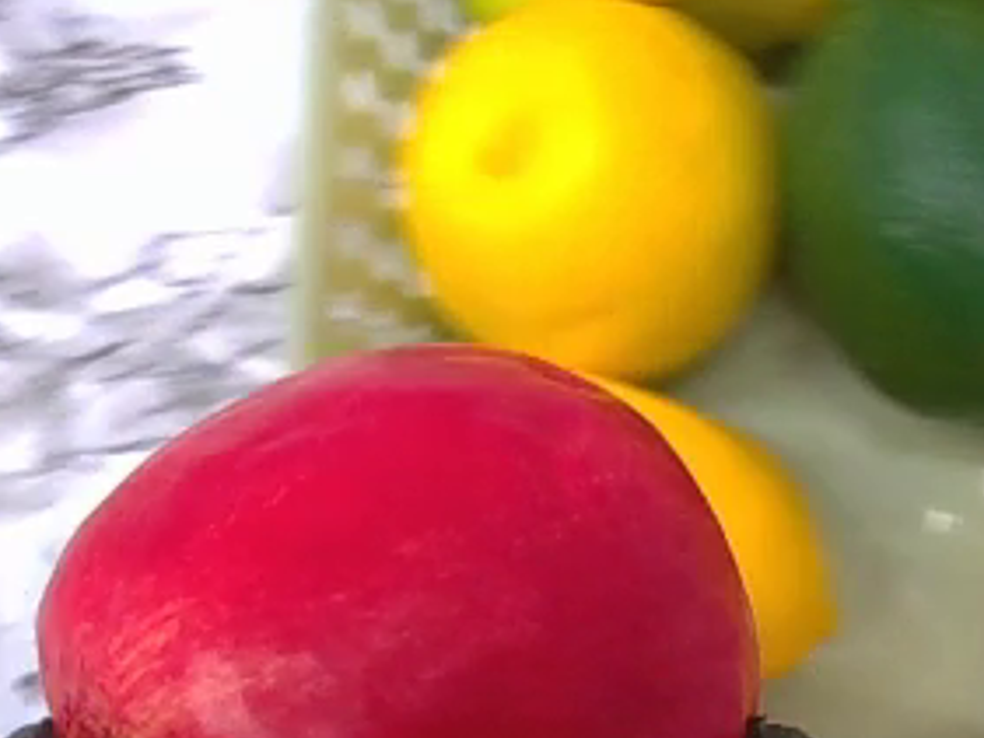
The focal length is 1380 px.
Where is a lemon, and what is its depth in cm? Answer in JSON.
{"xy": [586, 145], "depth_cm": 24.9}
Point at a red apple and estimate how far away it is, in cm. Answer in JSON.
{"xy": [397, 669], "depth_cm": 11.5}
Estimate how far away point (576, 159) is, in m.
0.25
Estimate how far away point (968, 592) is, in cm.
29.3
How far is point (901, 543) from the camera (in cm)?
29.8
